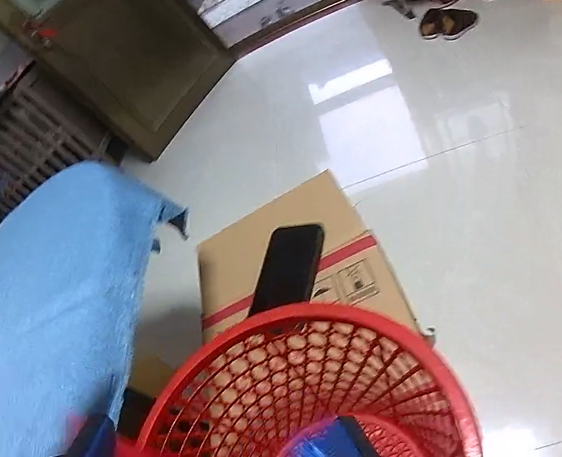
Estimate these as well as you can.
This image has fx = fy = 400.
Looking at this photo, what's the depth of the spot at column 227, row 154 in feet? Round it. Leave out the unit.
6
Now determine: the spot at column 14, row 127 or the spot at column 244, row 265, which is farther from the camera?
spot at column 14, row 127
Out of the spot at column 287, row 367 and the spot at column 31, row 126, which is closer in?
spot at column 287, row 367
